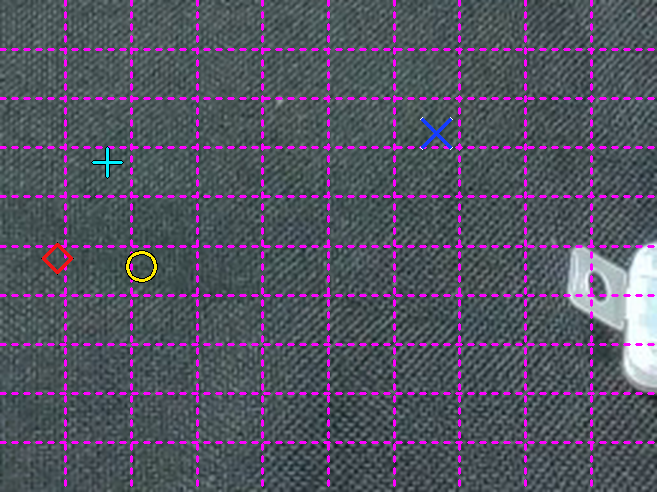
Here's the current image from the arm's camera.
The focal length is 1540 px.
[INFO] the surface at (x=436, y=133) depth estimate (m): 0.41
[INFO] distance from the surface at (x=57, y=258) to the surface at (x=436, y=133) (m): 0.11
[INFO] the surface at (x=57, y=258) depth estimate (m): 0.40
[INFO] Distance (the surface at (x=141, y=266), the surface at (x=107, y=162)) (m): 0.03
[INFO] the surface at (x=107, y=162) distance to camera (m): 0.41
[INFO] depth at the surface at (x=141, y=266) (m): 0.40
